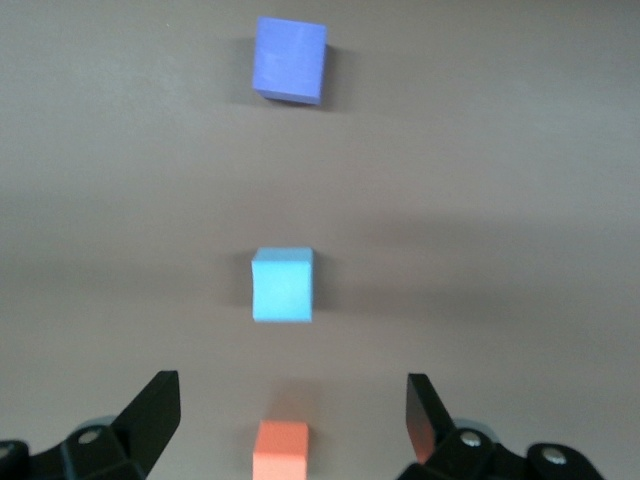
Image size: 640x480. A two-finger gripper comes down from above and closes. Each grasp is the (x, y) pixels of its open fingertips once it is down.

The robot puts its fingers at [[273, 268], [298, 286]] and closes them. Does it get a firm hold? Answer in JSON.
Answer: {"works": false, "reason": "too_narrow"}

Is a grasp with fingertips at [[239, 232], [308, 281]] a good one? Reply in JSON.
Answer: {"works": false, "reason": "finger_hits_object"}

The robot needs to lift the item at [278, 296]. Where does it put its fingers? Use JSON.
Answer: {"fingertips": [[248, 281], [322, 283]]}

